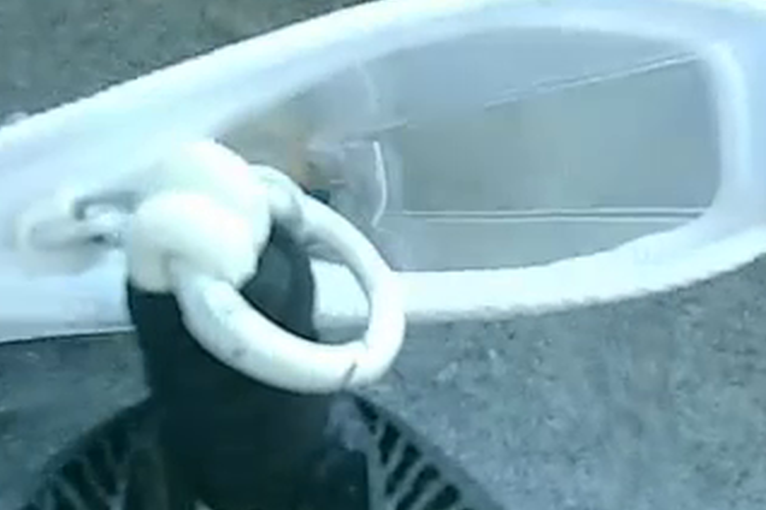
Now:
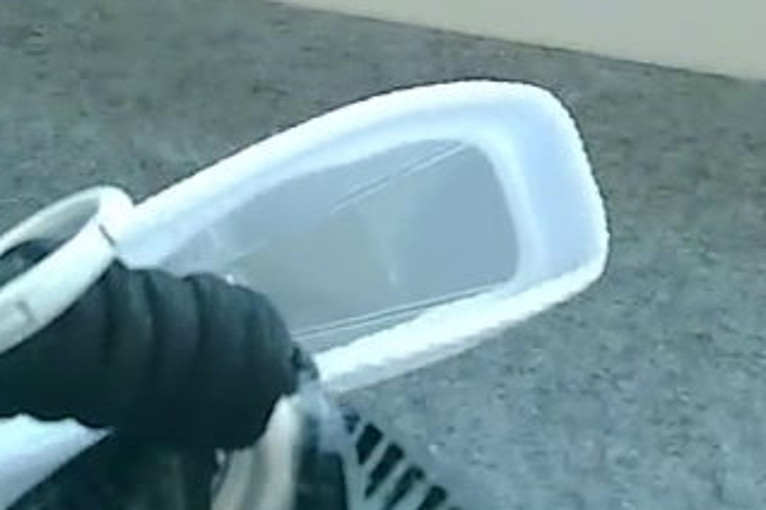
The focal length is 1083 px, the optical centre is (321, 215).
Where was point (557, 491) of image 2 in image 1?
[616, 411]
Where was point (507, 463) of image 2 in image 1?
[566, 376]
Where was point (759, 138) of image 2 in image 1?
out of view
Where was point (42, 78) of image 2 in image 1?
out of view
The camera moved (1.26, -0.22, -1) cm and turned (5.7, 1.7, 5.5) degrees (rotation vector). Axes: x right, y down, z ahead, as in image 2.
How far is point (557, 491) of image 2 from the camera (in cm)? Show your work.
In image 1: (616, 411)
Lens distortion: small
With the camera's turn undone = (616, 411) rotated by (-5.7, -1.7, -5.5) degrees = (611, 494)
Shift in x = 611 - 557 = 54 px
Pixels from centre = 611 - 321 = 290 px
Depth = (focal length · move right - pixels from centre · move ahead) / shift = (1083 · 1.26 - 290 · (-1)) / 54 = (1364.58 - (-290)) / 54 = 1654.58 / 54 = 30.6 cm
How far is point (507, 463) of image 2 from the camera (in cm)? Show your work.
In image 1: (566, 376)
Lens distortion: small
With the camera's turn undone = (566, 376) rotated by (-5.7, -1.7, -5.5) degrees = (556, 463)
Shift in x = 556 - 507 = 49 px
Pixels from centre = 556 - 321 = 235 px
Depth = (focal length · move right - pixels from centre · move ahead) / shift = (1083 · 1.26 - 235 · (-1)) / 49 = (1364.58 - (-235)) / 49 = 1599.58 / 49 = 32.6 cm
